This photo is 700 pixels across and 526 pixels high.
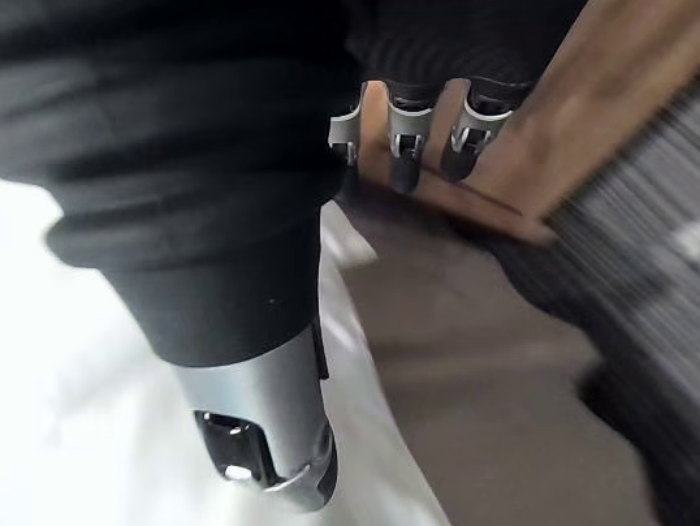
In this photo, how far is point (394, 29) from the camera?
7.5cm

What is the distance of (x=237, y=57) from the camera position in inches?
1.87

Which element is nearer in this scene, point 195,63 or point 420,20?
point 195,63

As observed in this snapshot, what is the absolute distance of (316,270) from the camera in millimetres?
77

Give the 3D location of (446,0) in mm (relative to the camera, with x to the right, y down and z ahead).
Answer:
(17, -46, 71)

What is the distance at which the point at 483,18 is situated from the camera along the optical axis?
0.248ft

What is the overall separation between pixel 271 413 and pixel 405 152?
0.494ft

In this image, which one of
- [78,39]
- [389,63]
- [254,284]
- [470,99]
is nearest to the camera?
[78,39]

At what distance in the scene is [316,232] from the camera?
0.237ft

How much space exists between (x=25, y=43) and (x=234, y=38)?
2.1 centimetres

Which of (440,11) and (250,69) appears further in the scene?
(440,11)

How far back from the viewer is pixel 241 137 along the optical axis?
5.2 centimetres

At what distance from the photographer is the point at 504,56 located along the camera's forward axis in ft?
0.289

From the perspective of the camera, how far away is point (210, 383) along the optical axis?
70mm

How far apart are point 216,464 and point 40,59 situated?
0.071 meters

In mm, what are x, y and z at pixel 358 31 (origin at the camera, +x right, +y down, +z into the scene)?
(1, -38, 67)

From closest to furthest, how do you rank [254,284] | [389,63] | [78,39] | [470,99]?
[78,39] < [254,284] < [389,63] < [470,99]

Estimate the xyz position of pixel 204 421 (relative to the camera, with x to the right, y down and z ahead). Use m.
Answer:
(-0.027, 0.030, 0.073)

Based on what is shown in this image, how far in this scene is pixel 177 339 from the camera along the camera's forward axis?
0.065 meters

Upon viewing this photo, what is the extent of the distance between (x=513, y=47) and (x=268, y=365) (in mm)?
81

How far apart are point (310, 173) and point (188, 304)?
0.092 feet

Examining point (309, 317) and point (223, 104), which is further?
point (309, 317)
